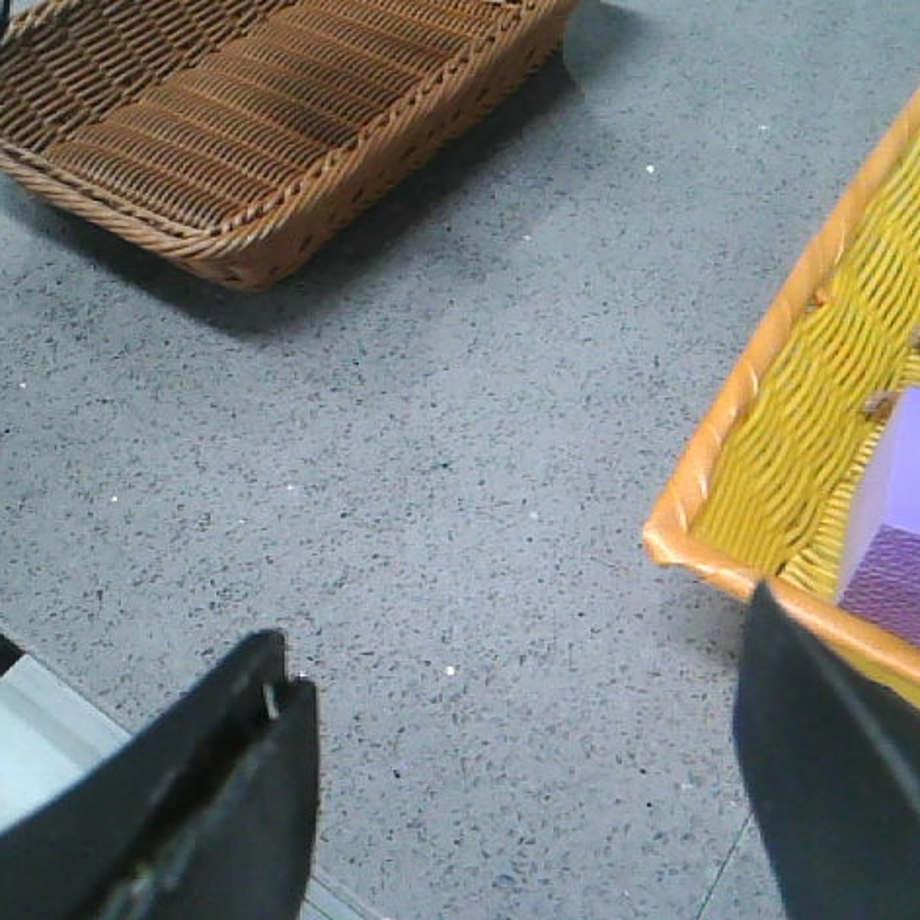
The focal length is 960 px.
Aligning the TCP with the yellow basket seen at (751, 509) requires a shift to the right.
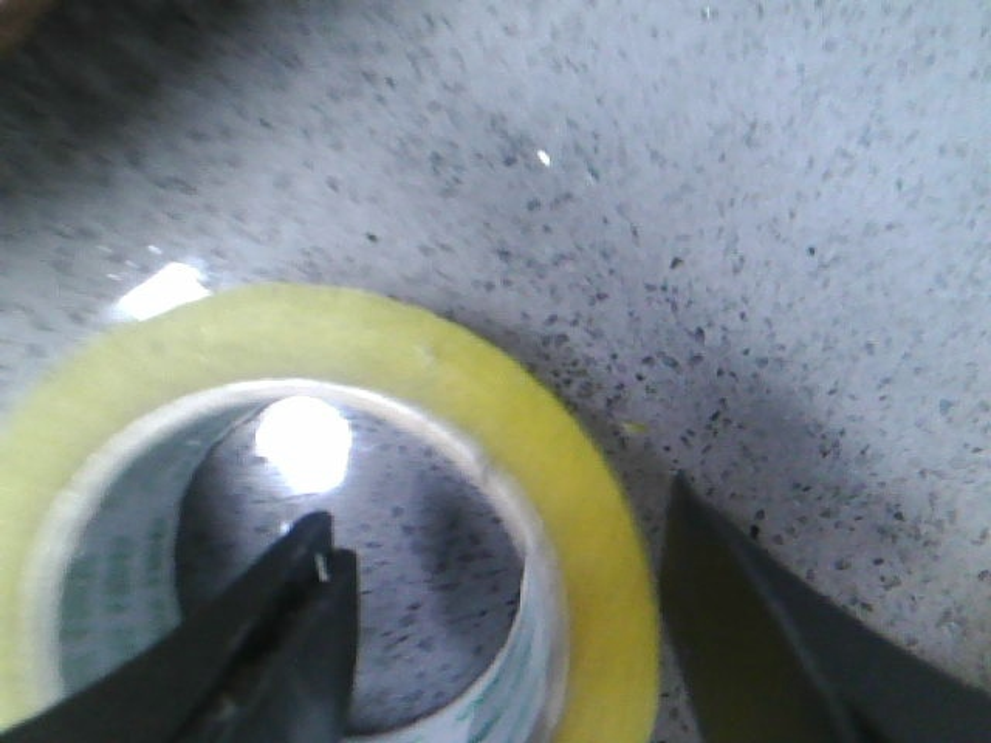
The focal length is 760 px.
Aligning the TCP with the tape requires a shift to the left.
